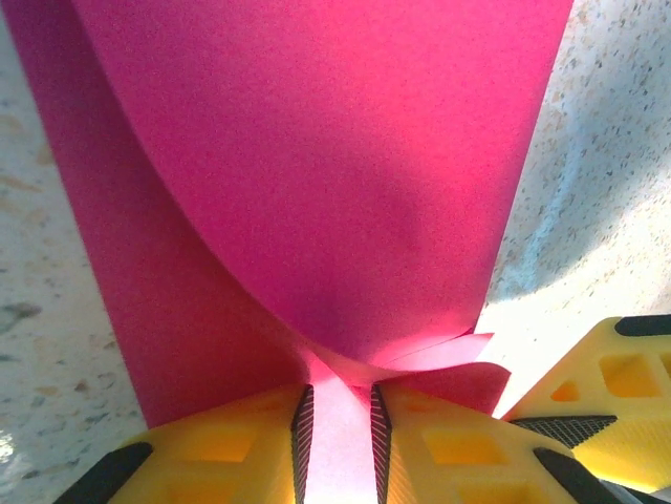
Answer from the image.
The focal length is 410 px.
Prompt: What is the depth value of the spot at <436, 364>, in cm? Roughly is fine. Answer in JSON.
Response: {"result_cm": 13}

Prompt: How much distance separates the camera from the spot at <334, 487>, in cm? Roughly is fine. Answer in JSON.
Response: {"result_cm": 12}

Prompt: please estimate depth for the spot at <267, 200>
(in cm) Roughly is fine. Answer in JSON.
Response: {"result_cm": 6}

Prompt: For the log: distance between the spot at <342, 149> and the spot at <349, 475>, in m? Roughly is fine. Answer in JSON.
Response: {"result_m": 0.10}

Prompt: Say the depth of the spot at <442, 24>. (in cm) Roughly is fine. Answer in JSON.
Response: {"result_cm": 7}

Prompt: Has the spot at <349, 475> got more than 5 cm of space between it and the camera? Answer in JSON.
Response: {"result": true}

